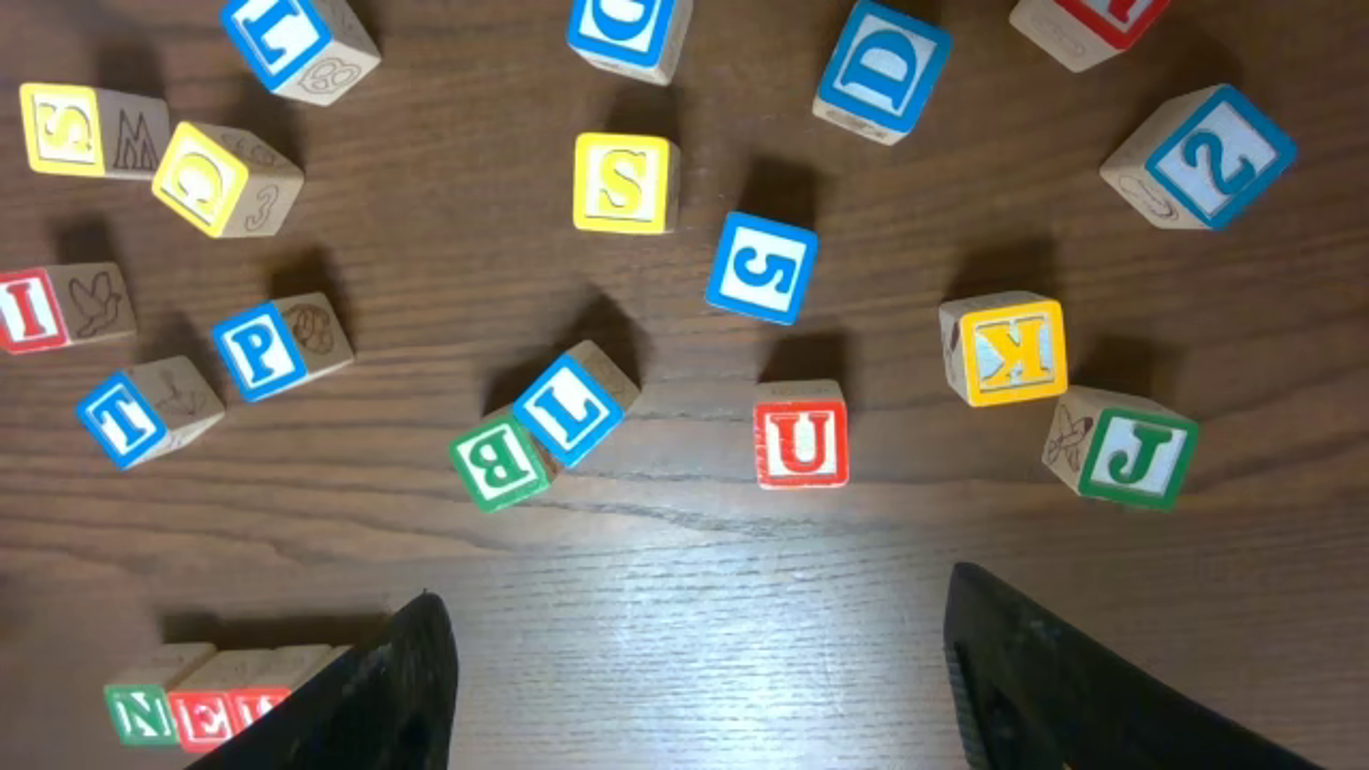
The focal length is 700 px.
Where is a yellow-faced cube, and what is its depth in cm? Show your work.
Position in the image: (625, 163)
Endpoints: (576, 182), (677, 186)
Apparent span = √((677 − 576)² + (186 − 182)²) = 101 px
Physical span ≈ 3.2 cm
Depth = focal length × physical span / apparent span = 700 × 3.2 / 101 = 22.2 cm
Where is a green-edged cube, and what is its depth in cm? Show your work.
Position in the image: (505, 469)
Endpoints: (477, 428), (526, 500)
Apparent span = √((526 − 477)² + (500 − 428)²) = 87 px
Physical span ≈ 3.1 cm
Depth = focal length × physical span / apparent span = 700 × 3.1 / 87 = 24.9 cm
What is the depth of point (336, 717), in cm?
6.5
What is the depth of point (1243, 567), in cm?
25.0
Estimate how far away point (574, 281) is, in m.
0.260
